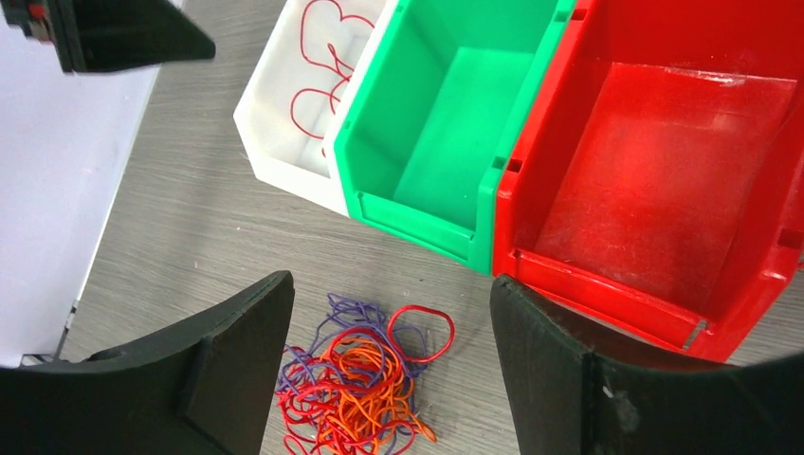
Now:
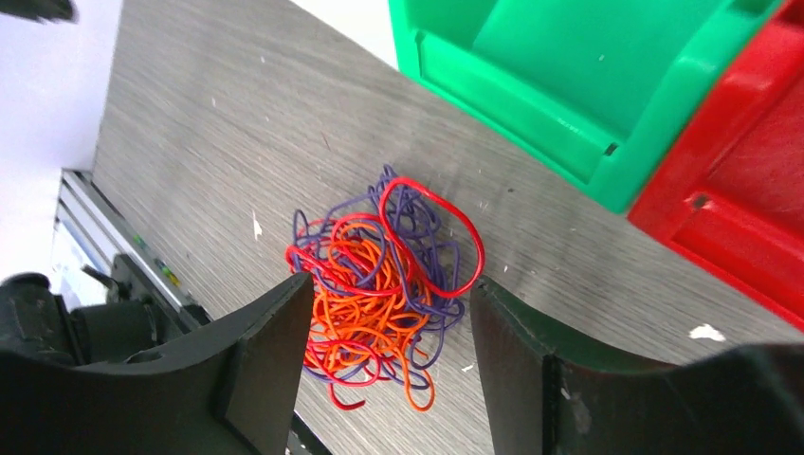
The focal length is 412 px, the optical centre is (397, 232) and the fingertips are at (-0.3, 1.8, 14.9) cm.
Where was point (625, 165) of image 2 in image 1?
[479, 243]
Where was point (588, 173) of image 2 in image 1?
[465, 254]
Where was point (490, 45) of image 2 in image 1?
[403, 197]
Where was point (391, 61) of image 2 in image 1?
[343, 211]
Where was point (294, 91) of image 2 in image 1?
[264, 246]
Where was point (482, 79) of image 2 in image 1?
[400, 214]
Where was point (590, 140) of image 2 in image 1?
[462, 235]
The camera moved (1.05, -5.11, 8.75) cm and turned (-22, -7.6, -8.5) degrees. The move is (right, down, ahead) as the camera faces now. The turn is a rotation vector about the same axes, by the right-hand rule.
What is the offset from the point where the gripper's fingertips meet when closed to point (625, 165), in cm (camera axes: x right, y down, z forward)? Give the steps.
Same point in image 1: (479, 243)
Lens distortion: small
With the camera's turn undone = (479, 243) rotated by (22, 7.6, 8.5) degrees = (555, 94)
Disparity in y = 94 - 165 = -71 px
Pixels from centre = 94 - 232 = -138 px
Depth = (focal length * move down - pixels from centre * move ahead) / disparity = (412 * (-5.11) - (-138) * 8.75) / (-71) = (-2105.32 - (-1207.5)) / (-71) = -897.82 / (-71) = 12.6 cm
Right of the camera = (x - centre x) * depth / focal length = (625 - 397) * 12.6 / 412 = 7.0 cm
Down from the camera = (y - centre y) * depth / focal length = (165 - 232) * 12.6 / 412 = -2.0 cm
From the fingertips = (right, down, depth) - fingertips = (7.0, -2.0, 12.6) - (-0.3, 1.8, 14.9) = (7.3, -3.8, -2.3) cm
Between the fingers? no
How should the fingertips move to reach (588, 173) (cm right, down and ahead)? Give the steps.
Same point in image 1: (465, 254)
Lens distortion: small
With the camera's turn undone = (465, 254) rotated by (22, 7.6, 8.5) degrees = (536, 104)
Disparity in y = 104 - 173 = -69 px
Pixels from centre = 104 - 232 = -128 px
Depth = (focal length * move down - pixels from centre * move ahead) / disparity = (412 * (-5.11) - (-128) * 8.75) / (-69) = (-2105.32 - (-1120)) / (-69) = -985.32 / (-69) = 14.3 cm
Right of the camera = (x - centre x) * depth / focal length = (588 - 397) * 14.3 / 412 = 6.6 cm
Down from the camera = (y - centre y) * depth / focal length = (173 - 232) * 14.3 / 412 = -2.0 cm
From the fingertips = (right, down, depth) - fingertips = (6.6, -2.0, 14.3) - (-0.3, 1.8, 14.9) = (6.9, -3.8, -0.6) cm
Between the fingers? no
